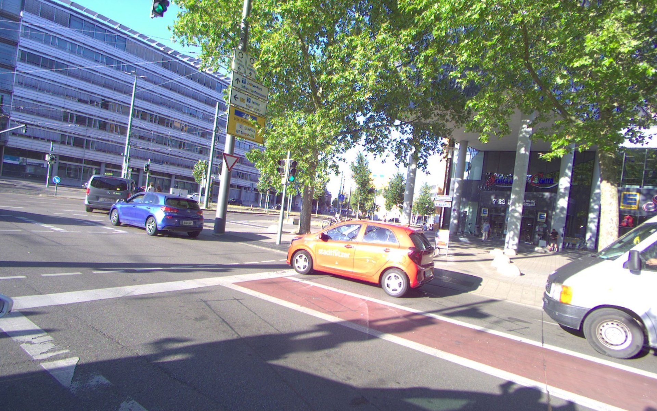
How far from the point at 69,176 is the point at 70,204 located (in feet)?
151

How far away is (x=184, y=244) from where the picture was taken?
10805mm

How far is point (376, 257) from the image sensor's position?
7309mm

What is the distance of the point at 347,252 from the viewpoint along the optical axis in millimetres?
7661

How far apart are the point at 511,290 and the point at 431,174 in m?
13.7

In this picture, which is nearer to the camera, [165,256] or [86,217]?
[165,256]

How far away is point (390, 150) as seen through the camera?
17.7 m

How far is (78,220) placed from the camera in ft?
43.6

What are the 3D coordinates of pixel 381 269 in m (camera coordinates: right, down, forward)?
(1.09, 1.13, 7.24)

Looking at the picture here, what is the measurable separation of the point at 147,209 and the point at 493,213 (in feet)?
106

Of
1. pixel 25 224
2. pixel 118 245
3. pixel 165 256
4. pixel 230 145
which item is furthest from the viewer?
pixel 230 145

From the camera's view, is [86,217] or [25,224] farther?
[86,217]

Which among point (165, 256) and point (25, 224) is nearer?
point (165, 256)

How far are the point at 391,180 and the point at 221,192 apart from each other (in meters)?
42.7

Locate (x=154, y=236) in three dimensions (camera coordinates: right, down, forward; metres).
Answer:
(-5.95, 0.71, 11.43)

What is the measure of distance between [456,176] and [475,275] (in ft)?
87.9

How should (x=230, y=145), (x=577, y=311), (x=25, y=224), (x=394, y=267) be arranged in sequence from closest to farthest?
(x=577, y=311)
(x=394, y=267)
(x=25, y=224)
(x=230, y=145)

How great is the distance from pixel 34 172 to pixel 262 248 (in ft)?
183

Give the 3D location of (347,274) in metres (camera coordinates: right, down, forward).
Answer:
(0.39, 1.30, 7.66)

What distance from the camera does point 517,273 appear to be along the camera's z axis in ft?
40.3

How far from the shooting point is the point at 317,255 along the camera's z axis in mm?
8109

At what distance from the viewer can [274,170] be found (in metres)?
16.4

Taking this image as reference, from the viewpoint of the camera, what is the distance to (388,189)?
46269mm
